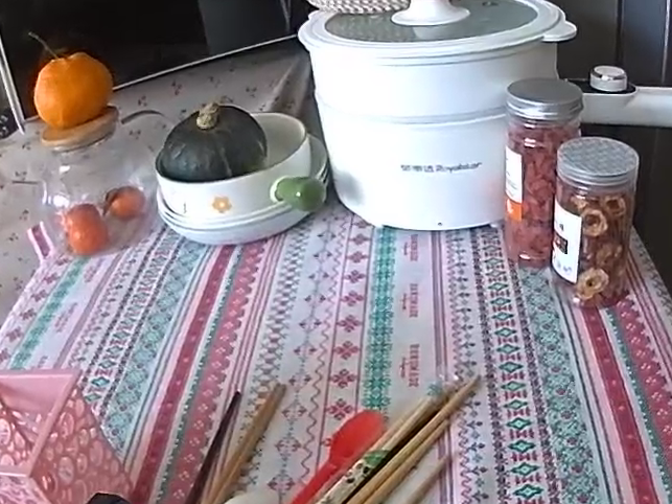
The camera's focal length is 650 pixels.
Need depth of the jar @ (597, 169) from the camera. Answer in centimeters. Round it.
It's 41 cm away.
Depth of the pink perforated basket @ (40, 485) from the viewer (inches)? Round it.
That's 11 in.
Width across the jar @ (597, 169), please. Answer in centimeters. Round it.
6 cm
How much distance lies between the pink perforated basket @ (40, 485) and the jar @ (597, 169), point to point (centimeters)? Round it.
Best guess: 38 cm.
